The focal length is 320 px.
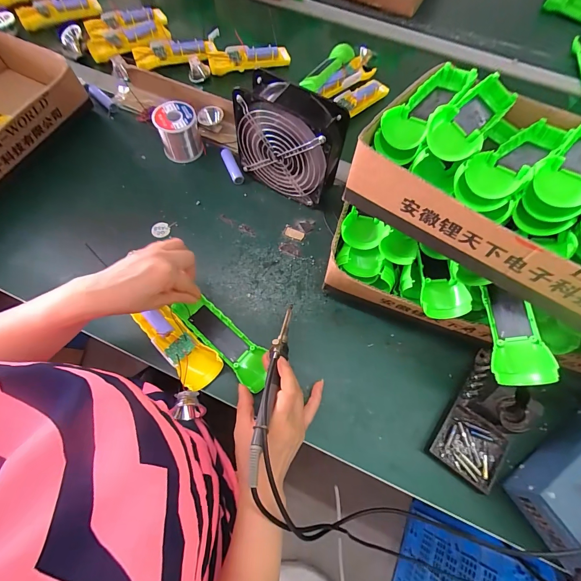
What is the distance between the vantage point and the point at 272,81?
1.395 feet

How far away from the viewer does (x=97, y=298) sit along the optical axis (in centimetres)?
32.1

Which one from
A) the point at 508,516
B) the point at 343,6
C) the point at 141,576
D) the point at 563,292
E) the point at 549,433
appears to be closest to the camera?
the point at 141,576

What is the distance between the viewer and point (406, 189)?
0.992 ft

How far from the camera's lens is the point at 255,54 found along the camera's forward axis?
2.119 ft

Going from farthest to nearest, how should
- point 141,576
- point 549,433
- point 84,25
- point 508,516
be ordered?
point 84,25 > point 549,433 > point 508,516 > point 141,576

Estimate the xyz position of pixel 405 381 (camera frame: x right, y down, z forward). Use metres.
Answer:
(0.151, 0.119, 0.418)

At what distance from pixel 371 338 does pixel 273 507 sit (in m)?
0.232

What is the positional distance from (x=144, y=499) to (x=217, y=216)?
40.2 cm

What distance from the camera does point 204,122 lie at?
1.844ft

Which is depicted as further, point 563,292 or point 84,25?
point 84,25

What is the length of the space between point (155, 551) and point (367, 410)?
281 millimetres

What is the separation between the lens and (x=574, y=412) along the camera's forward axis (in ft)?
1.310

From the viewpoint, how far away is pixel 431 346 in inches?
17.07

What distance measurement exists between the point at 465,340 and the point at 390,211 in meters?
0.222

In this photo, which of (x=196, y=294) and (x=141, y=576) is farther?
(x=196, y=294)

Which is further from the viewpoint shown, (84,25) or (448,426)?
(84,25)

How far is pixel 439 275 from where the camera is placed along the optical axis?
38.5cm

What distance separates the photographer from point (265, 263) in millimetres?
481

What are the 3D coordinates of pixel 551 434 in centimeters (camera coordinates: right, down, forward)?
(31.6, 17.4, 38.6)

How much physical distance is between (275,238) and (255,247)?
0.113ft

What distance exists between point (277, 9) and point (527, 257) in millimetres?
905

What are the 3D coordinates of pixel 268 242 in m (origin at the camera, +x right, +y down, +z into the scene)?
(-0.034, -0.075, 0.494)
